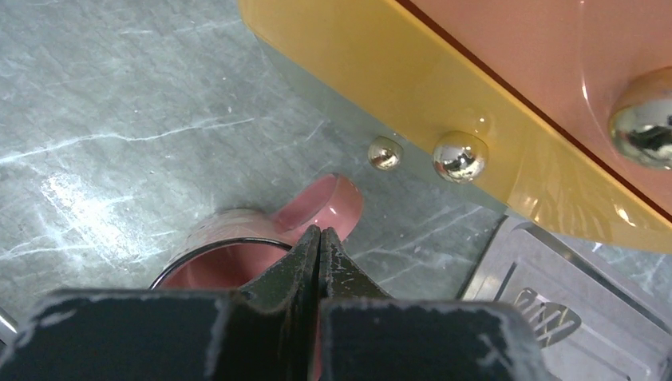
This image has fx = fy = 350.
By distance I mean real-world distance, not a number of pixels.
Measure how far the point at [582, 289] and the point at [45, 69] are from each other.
49.4 centimetres

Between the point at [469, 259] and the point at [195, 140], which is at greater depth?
The point at [469, 259]

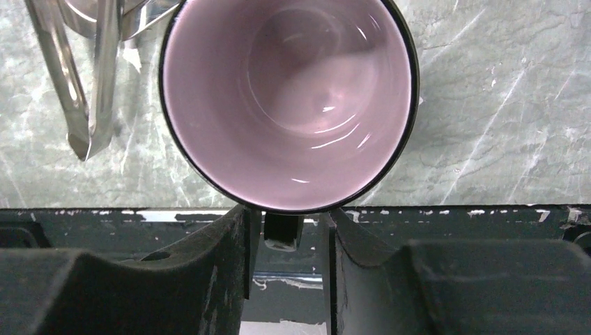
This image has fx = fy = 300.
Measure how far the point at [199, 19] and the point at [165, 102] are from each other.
2.8 centimetres

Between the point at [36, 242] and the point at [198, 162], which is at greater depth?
The point at [36, 242]

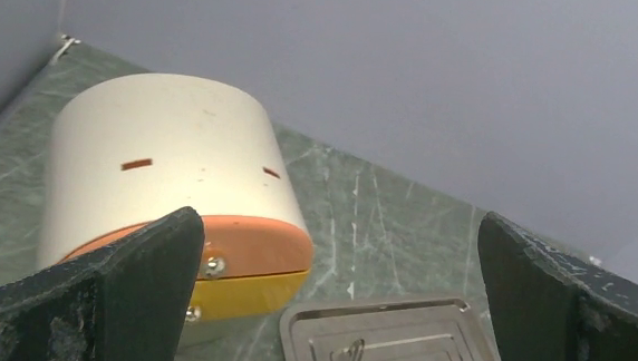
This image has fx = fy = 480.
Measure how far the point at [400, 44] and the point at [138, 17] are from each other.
41.0 centimetres

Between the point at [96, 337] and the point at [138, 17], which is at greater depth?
The point at [138, 17]

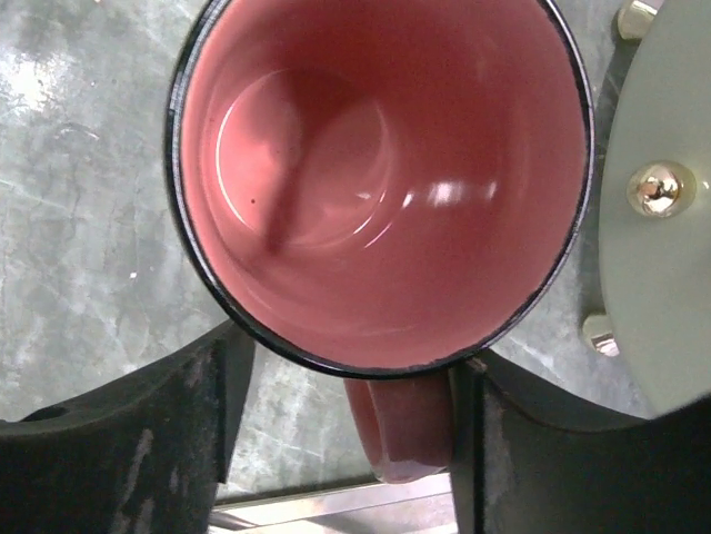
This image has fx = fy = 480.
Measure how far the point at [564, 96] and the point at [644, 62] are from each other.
12.8 centimetres

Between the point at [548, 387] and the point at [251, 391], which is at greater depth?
The point at [251, 391]

